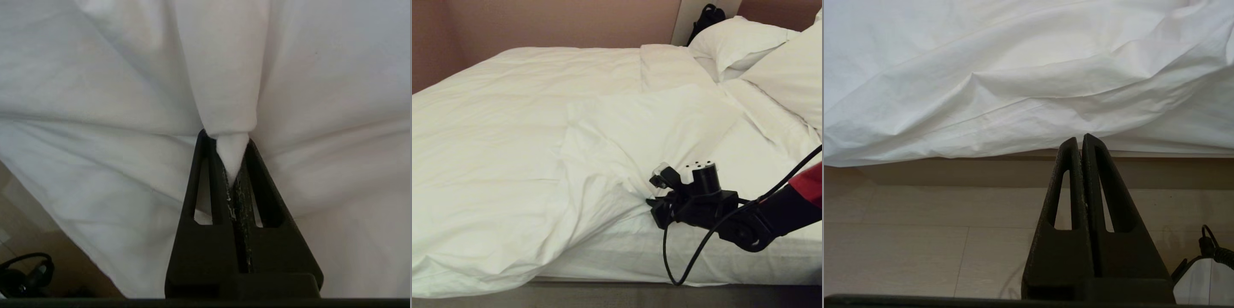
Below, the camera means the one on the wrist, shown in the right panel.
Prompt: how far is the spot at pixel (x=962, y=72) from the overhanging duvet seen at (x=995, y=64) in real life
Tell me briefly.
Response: The distance is about 43 millimetres.

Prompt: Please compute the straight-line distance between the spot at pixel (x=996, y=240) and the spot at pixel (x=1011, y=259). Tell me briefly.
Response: Straight line: 71 millimetres.

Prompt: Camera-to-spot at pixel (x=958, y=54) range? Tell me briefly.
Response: Its depth is about 351 millimetres.

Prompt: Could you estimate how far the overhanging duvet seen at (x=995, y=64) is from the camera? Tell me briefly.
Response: It's roughly 348 millimetres from the lens.

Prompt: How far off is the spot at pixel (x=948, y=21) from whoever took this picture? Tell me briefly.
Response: 379 millimetres from the camera.

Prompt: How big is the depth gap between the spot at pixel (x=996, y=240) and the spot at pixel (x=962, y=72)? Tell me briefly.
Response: Just about 457 millimetres.

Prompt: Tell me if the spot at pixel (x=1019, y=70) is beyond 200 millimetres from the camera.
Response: Yep.

